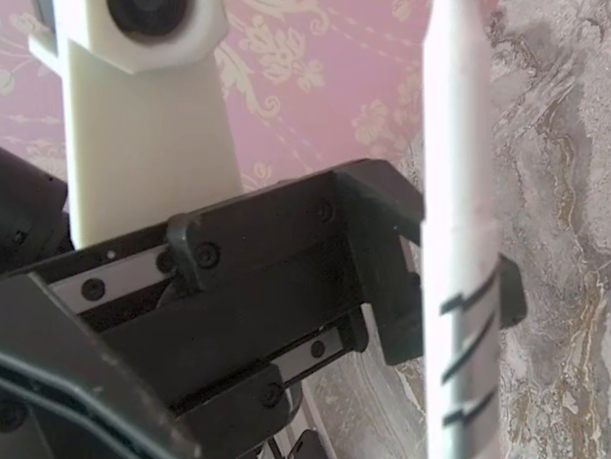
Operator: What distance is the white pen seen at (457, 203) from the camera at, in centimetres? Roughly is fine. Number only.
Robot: 7
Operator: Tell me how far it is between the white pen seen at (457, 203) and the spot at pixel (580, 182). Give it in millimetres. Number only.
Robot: 385
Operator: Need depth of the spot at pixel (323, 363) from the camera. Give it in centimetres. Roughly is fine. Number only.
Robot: 21
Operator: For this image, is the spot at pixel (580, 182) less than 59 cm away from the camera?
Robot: Yes
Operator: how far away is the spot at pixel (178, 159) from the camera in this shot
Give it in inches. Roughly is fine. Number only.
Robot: 8
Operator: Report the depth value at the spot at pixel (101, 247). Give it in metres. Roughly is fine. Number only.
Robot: 0.18
